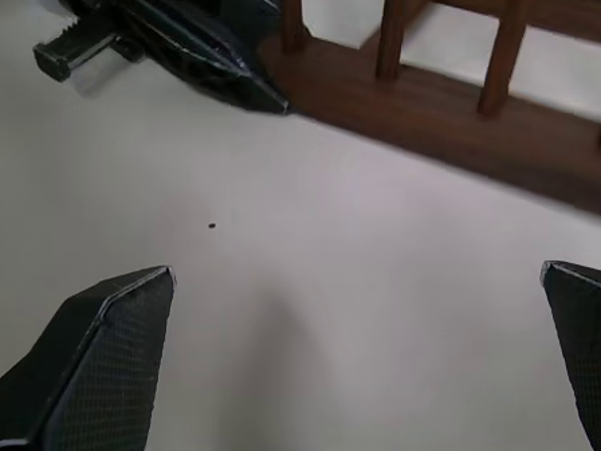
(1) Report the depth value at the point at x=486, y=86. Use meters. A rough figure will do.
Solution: Roughly 0.18 m.
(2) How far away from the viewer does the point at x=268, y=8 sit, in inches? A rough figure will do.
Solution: Roughly 9 in.
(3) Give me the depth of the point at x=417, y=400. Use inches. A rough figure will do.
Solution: Roughly 5 in.
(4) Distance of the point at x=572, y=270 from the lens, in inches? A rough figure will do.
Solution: Roughly 4 in.
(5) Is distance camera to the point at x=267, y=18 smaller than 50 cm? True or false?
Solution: True.
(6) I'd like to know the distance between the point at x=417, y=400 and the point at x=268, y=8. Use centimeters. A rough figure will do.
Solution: Roughly 17 cm.
